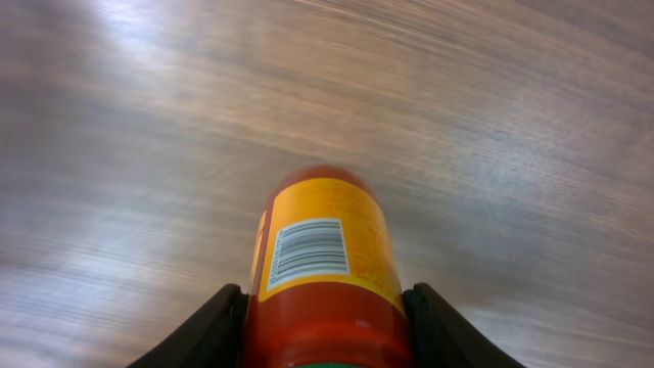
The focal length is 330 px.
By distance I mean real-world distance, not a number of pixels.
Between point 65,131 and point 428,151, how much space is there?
28.8 centimetres

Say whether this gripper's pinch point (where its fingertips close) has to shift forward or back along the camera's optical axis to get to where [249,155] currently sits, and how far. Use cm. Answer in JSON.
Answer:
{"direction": "forward", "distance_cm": 17.4}

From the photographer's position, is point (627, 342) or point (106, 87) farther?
point (627, 342)

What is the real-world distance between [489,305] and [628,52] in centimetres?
25.6

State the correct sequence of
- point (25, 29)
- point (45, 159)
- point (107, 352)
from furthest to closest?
point (107, 352)
point (45, 159)
point (25, 29)

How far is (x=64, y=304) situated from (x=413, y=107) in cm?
35.2

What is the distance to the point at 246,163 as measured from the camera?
10.67 inches

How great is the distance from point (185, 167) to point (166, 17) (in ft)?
0.360

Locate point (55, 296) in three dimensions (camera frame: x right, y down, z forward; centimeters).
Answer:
(-24.3, 10.0, 29.3)

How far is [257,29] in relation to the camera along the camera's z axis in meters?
0.241

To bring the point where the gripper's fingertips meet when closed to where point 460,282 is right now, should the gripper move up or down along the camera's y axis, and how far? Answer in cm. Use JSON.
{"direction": "down", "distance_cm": 6.3}

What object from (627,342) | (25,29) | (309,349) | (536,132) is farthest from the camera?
(627,342)

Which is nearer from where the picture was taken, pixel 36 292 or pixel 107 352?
pixel 36 292

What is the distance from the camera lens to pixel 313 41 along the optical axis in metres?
0.247

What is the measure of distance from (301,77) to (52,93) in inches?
7.25

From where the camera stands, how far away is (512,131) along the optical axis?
28.3cm

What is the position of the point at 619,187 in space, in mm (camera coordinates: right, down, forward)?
(276, 3, 310)

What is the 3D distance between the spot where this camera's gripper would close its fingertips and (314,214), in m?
0.026

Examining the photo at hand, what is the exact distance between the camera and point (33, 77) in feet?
0.779

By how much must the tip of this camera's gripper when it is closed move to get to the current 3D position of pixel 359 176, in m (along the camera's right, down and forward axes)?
(0.027, -0.041, 0.188)

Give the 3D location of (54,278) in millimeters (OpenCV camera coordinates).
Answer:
(-240, 82, 287)

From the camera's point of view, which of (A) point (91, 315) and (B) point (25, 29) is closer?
(B) point (25, 29)

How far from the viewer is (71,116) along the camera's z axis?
24.8 centimetres

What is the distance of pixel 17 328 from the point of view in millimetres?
299

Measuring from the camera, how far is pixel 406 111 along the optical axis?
270mm

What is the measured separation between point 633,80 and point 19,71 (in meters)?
0.481

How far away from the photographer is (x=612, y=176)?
30.6 centimetres
